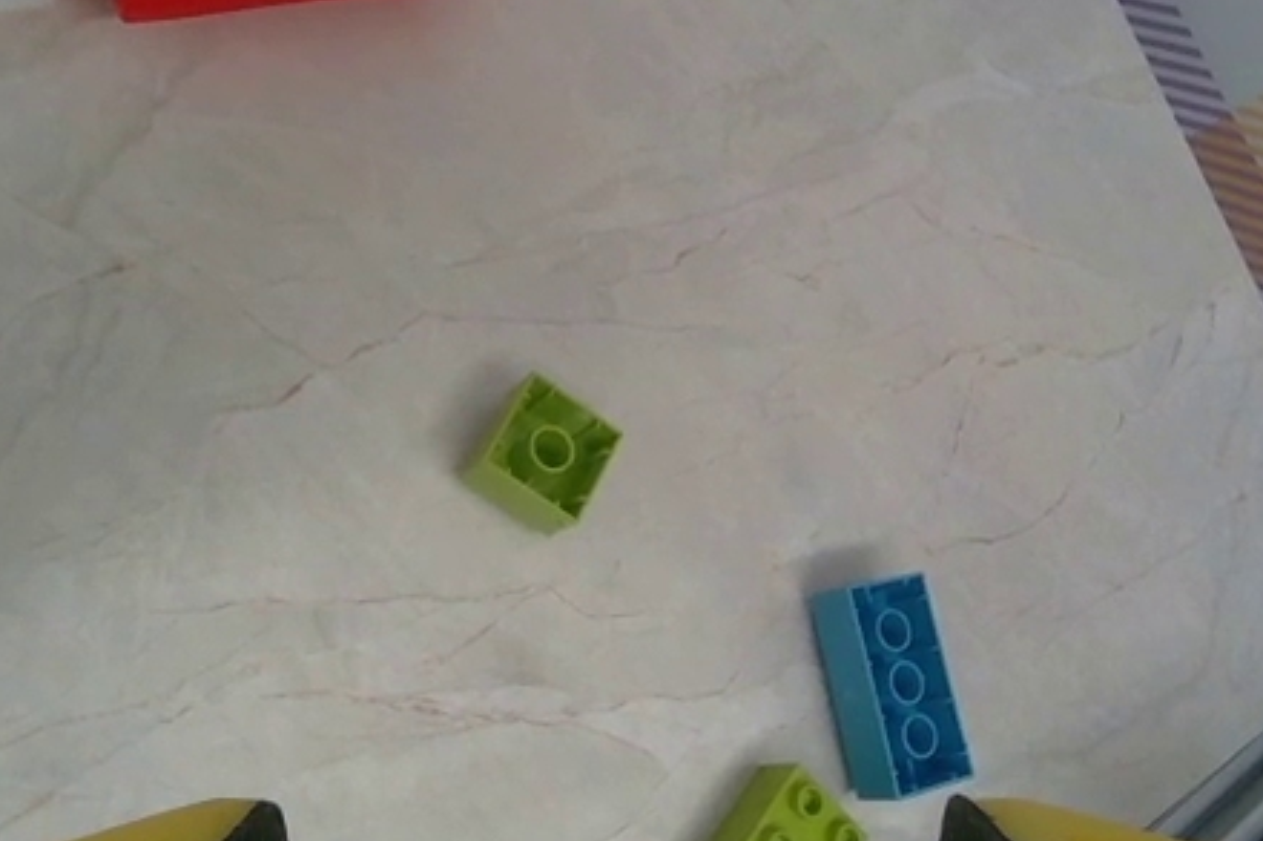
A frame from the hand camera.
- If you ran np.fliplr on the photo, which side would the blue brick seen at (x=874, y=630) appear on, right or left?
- Left
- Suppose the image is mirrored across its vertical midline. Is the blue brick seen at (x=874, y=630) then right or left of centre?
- Left
